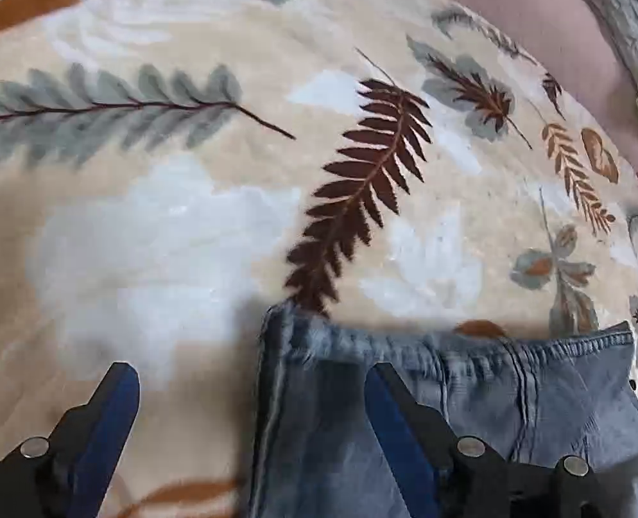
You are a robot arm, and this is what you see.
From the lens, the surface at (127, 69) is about 7.8 inches away.
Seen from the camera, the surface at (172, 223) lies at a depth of 7.0 inches.
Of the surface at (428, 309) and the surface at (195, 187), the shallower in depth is the surface at (195, 187).
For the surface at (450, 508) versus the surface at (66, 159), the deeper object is the surface at (66, 159).
